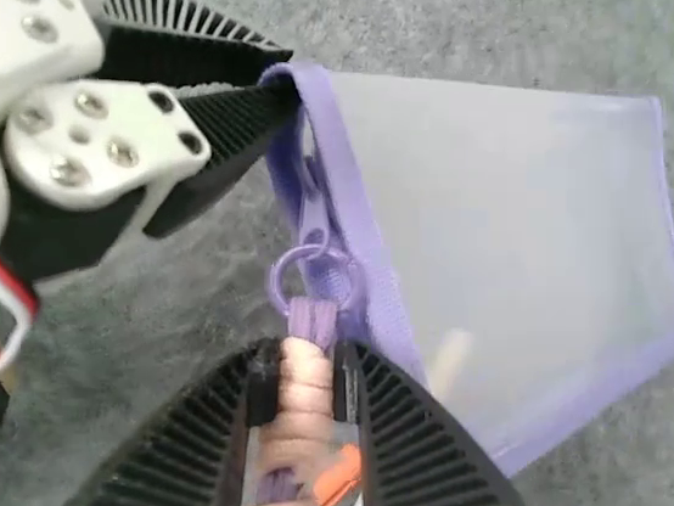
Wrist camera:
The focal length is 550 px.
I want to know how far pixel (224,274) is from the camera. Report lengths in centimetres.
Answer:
about 25.2 cm
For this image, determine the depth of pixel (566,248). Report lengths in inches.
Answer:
about 10.2 in
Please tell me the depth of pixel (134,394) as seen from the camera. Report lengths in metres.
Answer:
about 0.237 m
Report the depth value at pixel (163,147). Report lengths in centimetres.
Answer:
about 10.6 cm
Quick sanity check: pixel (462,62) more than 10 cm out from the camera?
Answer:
yes
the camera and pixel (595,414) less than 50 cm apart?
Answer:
yes
